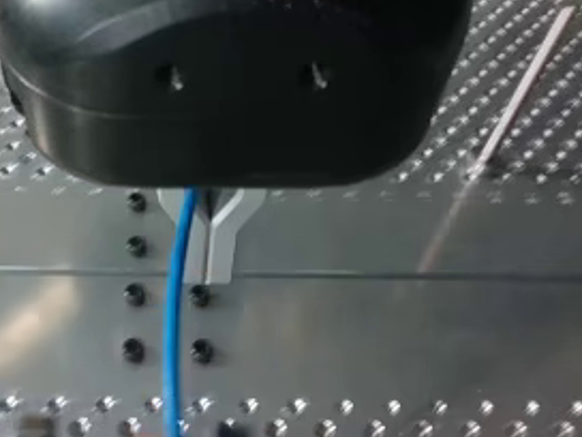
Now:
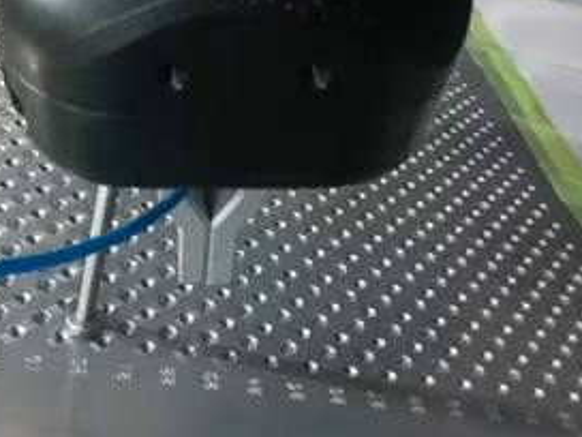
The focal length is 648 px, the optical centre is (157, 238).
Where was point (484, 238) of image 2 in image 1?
out of view
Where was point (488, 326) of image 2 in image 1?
out of view
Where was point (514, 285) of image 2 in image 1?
out of view
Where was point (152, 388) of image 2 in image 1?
[560, 207]
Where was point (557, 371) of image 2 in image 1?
out of view
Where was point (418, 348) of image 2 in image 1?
out of view
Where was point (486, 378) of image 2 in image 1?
out of view
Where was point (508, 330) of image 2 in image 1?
out of view
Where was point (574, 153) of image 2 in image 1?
out of view
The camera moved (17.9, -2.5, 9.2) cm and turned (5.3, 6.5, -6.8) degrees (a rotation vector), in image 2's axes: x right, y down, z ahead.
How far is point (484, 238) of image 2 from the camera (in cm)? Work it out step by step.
In image 1: out of view, so can't triangulate
Depth by eye: about 41.5 cm
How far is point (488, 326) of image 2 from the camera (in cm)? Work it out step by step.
In image 1: out of view, so can't triangulate
Depth by eye: about 35.6 cm
